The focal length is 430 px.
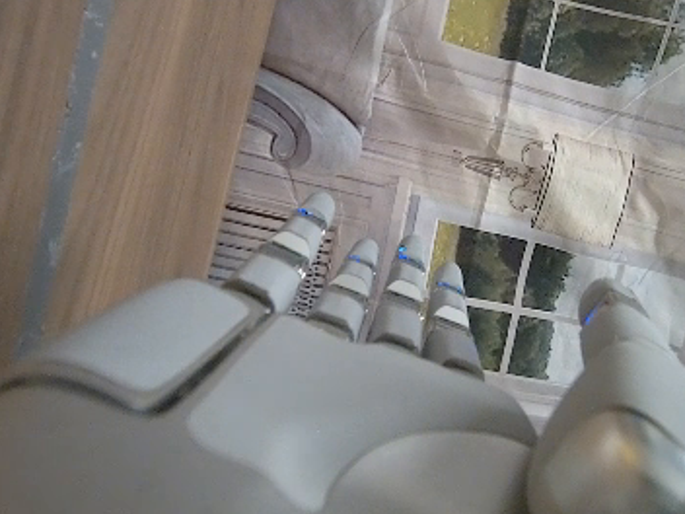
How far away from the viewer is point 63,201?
0.266 m

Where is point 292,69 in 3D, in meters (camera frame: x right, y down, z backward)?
(-0.053, -0.201, -0.513)

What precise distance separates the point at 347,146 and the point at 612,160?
0.326 metres

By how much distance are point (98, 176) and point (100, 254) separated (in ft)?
0.169

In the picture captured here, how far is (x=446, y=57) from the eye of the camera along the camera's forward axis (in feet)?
1.600

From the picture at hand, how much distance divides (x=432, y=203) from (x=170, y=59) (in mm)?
311

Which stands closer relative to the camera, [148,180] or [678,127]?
[148,180]

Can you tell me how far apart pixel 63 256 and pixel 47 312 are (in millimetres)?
31

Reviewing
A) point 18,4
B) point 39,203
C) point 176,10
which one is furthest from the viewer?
point 176,10

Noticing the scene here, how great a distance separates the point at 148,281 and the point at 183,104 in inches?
5.33

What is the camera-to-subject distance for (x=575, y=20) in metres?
0.458

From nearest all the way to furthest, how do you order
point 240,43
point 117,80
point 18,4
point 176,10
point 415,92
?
point 18,4 → point 117,80 → point 176,10 → point 240,43 → point 415,92

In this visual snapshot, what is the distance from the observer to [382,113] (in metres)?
0.514

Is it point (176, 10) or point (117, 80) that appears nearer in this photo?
point (117, 80)

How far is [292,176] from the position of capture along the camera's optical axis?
0.532 m

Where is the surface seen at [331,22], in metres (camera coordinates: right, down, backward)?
(-0.009, -0.249, -0.499)

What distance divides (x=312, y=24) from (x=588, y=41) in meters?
0.323

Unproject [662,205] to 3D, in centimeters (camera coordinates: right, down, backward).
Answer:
(40.0, -5.9, -47.5)

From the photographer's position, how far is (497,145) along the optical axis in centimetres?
49.6

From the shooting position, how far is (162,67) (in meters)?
0.319

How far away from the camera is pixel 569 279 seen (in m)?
0.522

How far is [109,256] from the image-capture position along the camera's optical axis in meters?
0.325

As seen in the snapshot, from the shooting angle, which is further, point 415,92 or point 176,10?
point 415,92
